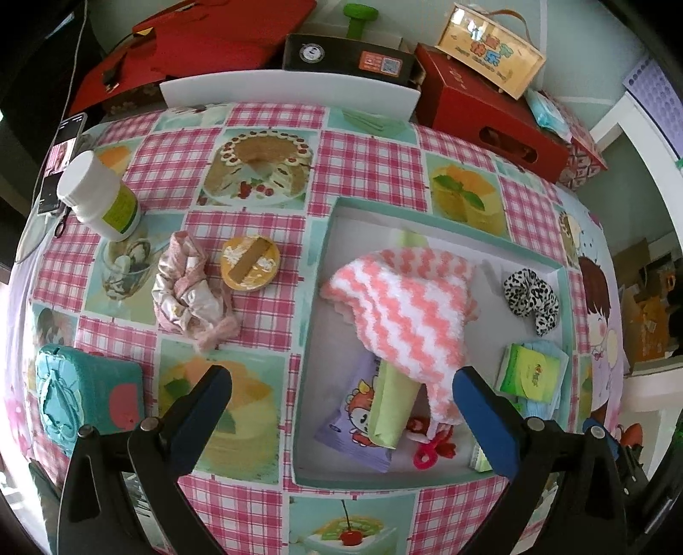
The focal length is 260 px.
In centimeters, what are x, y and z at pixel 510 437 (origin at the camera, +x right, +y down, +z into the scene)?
(5.3, 4.5, 6.1)

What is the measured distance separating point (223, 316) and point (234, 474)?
136 millimetres

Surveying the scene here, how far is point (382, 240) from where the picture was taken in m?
0.236

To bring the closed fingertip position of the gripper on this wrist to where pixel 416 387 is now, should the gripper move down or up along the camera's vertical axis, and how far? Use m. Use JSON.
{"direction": "down", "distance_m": 0.032}

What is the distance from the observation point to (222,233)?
0.730 ft

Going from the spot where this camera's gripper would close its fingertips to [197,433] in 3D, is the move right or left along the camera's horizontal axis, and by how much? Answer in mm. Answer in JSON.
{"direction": "left", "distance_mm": 49}

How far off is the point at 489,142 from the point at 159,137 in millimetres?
522

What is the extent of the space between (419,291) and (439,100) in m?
0.361

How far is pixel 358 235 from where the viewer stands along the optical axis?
0.766ft

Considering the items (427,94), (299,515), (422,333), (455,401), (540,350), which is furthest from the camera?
(427,94)

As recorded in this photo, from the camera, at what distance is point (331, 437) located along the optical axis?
176mm

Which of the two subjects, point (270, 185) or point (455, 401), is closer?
point (455, 401)

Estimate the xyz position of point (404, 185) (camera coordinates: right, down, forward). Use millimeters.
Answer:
(69, -117, 262)

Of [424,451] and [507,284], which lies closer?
[424,451]

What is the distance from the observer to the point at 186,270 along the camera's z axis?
7.28 inches

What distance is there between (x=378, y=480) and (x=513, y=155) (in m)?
0.547

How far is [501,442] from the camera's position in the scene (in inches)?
2.54

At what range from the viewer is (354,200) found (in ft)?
0.698

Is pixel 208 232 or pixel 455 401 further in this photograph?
pixel 208 232

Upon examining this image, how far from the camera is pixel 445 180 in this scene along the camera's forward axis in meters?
0.273

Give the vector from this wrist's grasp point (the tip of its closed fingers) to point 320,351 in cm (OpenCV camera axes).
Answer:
(-1.6, 1.0, 7.1)

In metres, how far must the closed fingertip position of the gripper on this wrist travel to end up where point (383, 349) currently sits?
0.040

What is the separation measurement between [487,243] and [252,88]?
1.223ft

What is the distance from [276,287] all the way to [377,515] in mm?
225

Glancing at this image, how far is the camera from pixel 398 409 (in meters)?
0.166

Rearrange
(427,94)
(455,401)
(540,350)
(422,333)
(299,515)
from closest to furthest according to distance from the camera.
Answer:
(455,401) < (422,333) < (299,515) < (540,350) < (427,94)

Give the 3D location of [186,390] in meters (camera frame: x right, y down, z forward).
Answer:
(-0.129, 0.082, 0.182)
